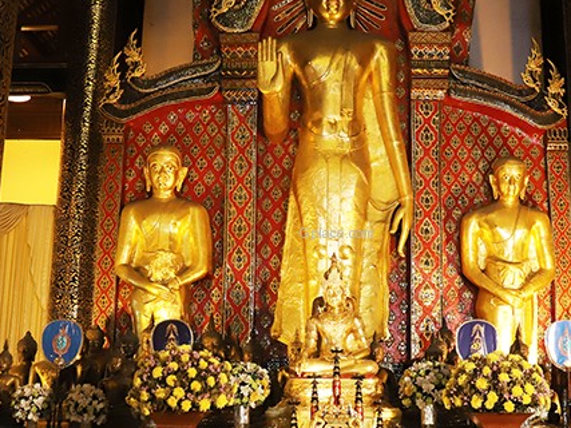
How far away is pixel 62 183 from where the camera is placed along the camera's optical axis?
32.4ft

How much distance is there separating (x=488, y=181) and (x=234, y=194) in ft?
8.22

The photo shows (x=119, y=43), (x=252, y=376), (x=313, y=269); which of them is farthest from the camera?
(x=119, y=43)

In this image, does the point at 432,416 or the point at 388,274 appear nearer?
the point at 432,416

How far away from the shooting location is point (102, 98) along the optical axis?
31.9 ft

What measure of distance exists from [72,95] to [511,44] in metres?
5.68

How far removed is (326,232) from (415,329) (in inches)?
50.1

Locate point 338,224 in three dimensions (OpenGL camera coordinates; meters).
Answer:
(0.49, -0.09, -8.24)

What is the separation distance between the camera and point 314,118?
8478 millimetres

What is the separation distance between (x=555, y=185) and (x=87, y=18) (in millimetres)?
5524

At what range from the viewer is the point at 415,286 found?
857 centimetres

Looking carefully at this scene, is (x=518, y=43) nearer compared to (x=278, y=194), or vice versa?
(x=278, y=194)

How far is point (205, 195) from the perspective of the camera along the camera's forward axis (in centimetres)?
916

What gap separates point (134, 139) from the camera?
30.7 ft

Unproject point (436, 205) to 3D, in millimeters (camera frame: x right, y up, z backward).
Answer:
(1475, 85, -8801)

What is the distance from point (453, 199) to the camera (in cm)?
886

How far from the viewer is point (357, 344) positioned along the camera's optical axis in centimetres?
718

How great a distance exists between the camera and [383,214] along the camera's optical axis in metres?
8.49

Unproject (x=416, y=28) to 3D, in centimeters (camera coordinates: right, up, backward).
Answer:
(130, 183, -897)

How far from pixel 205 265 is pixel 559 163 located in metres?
3.63

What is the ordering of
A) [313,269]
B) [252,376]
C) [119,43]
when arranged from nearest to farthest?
[252,376] < [313,269] < [119,43]

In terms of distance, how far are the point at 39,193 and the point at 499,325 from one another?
8.46 m
